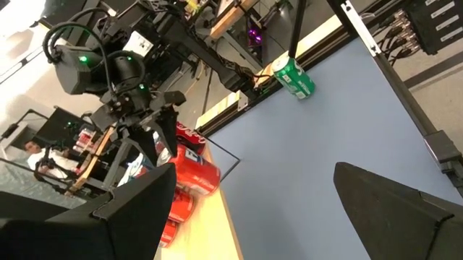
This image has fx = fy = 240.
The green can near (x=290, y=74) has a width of 6.8 centimetres.
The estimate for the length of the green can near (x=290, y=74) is 14.1 centimetres.
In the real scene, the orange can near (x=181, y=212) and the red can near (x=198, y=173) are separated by 11.3 centimetres, point to point.
